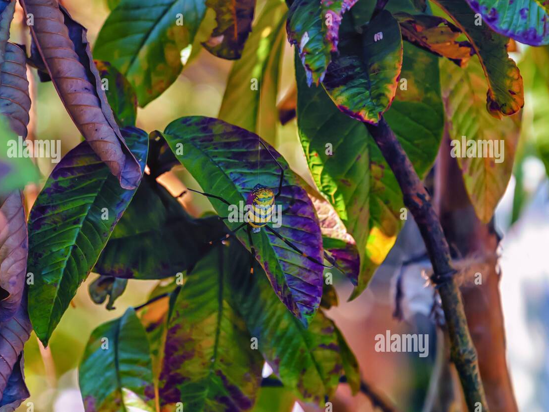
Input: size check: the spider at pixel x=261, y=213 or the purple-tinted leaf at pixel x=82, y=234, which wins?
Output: The purple-tinted leaf
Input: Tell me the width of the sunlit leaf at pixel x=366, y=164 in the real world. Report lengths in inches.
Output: 2.6 in
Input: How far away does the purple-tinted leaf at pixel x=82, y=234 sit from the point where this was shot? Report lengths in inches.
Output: 15.6 in
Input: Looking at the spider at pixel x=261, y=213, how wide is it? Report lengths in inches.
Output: 1.6 in
